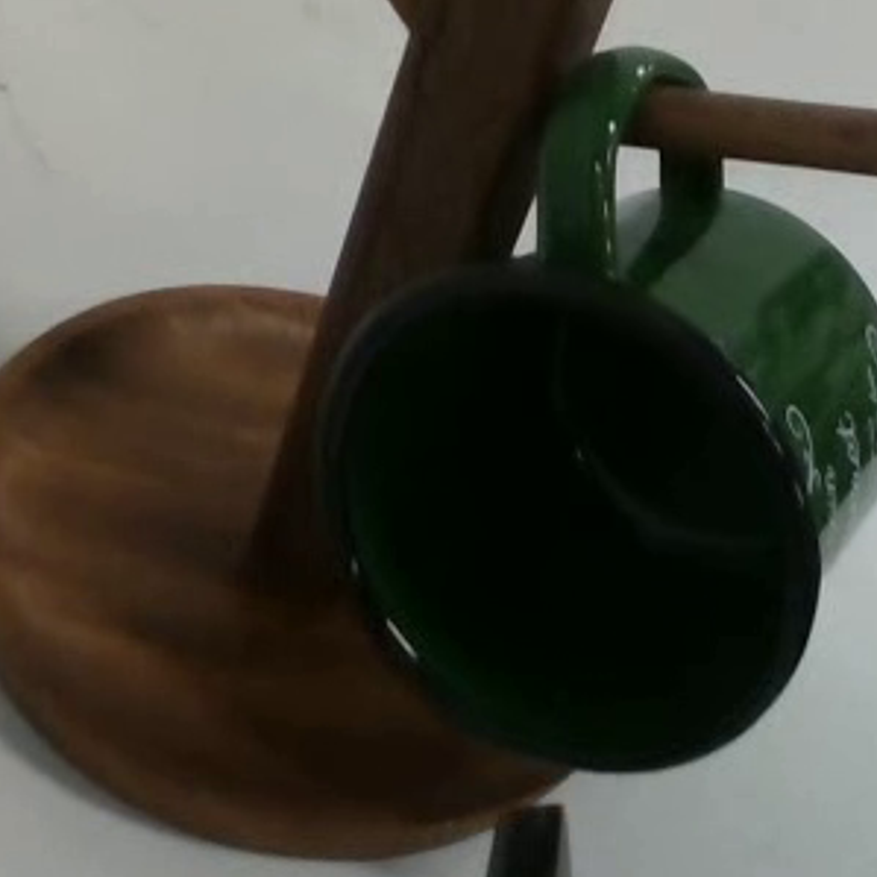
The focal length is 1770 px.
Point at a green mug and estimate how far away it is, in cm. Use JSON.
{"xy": [608, 444], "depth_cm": 36.3}
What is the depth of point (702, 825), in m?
0.395
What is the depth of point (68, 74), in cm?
46.5
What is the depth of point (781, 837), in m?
0.403
